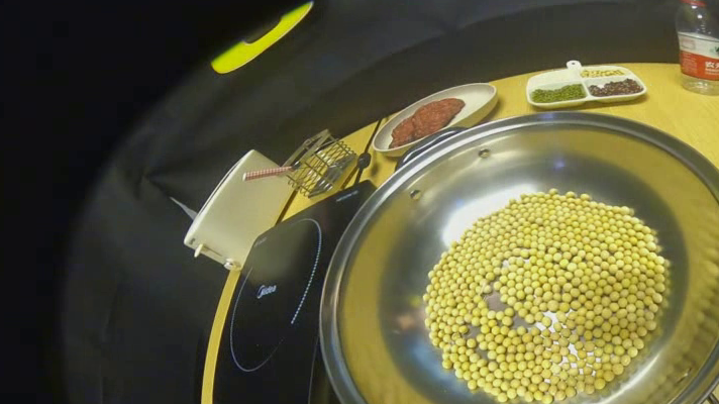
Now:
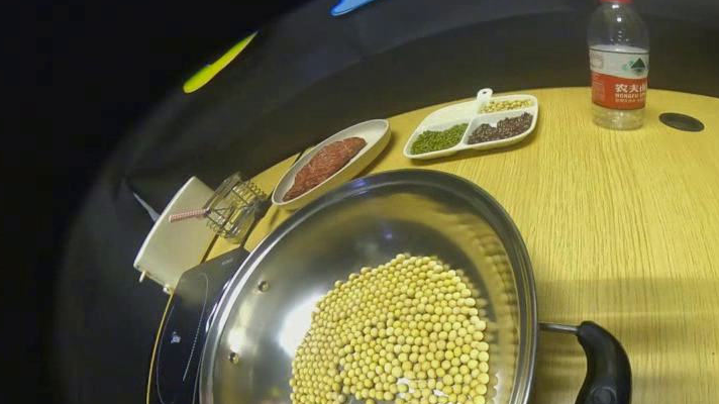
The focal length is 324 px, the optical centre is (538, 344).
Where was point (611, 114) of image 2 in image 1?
[699, 83]
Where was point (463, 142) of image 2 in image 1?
[589, 95]
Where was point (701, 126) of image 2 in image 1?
out of view
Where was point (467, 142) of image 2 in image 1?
[593, 95]
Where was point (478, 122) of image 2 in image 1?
[587, 84]
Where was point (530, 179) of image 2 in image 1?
[665, 124]
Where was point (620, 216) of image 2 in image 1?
out of view
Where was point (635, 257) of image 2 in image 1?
out of view
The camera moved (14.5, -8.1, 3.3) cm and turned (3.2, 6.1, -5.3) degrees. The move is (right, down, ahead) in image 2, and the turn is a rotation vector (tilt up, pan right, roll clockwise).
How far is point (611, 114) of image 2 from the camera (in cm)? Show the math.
Same point in image 1: (699, 83)
Lens distortion: too large to triangulate
Estimated depth ≈ 25.8 cm
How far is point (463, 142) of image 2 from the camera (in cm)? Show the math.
Same point in image 1: (589, 95)
Lens distortion: too large to triangulate
Estimated depth ≈ 28.0 cm
